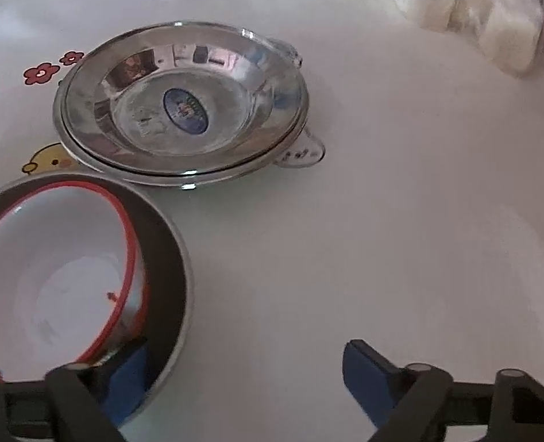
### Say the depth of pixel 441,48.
39.8cm.

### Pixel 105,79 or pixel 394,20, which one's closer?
Pixel 105,79.

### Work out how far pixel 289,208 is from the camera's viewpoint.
25.0cm.

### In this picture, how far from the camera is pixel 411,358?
20.5cm.

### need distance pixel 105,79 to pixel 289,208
15.8cm.

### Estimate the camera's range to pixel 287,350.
20.0cm.

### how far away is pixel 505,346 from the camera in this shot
21.3cm.

